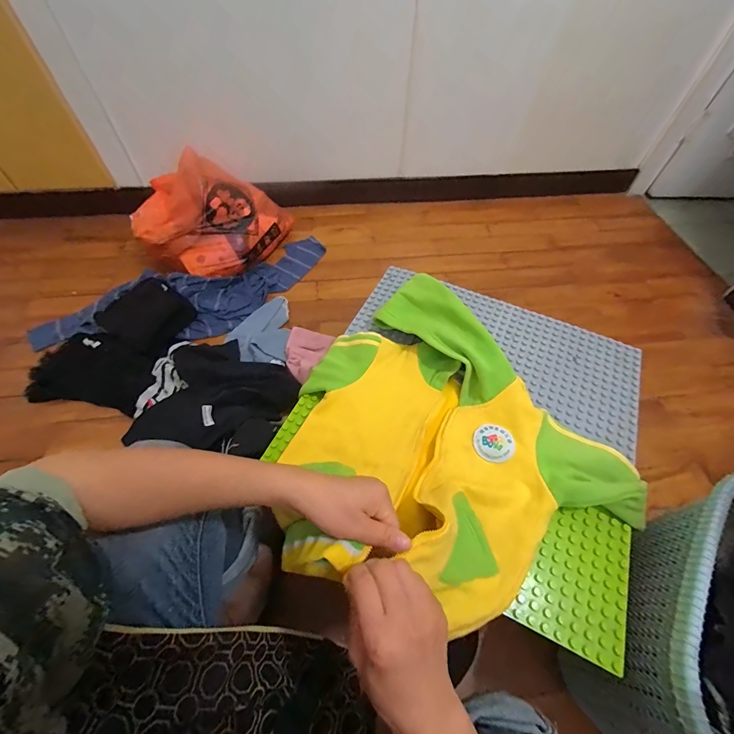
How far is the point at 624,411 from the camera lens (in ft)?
1.864

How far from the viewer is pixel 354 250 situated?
47.39 inches

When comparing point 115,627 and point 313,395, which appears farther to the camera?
point 313,395

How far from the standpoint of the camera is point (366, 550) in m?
0.329

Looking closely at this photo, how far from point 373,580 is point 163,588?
0.721 ft

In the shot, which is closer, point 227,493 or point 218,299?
point 227,493

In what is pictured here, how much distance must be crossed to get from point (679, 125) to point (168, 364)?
72.73 inches

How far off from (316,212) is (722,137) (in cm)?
145.4

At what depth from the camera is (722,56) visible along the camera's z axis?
1.070 meters

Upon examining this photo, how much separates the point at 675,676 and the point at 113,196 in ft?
5.561

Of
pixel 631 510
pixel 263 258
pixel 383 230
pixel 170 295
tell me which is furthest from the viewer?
pixel 383 230

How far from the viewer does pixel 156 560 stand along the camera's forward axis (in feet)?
1.111

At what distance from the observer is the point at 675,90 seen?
116.8 cm

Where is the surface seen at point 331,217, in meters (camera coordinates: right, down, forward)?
(-0.133, -0.560, 1.299)

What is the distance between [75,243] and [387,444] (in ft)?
4.343

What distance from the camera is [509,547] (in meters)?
0.430

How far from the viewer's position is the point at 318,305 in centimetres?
109.4

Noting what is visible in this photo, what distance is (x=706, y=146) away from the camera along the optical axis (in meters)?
1.237

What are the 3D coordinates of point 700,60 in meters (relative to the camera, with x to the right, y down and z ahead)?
(1.058, -0.971, 1.097)

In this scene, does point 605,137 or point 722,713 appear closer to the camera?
point 722,713

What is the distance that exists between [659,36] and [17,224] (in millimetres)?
2196

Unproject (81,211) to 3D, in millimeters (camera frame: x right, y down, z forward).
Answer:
(-991, -540, 1202)

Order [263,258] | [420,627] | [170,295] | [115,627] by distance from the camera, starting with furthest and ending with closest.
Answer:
[263,258] → [170,295] → [115,627] → [420,627]
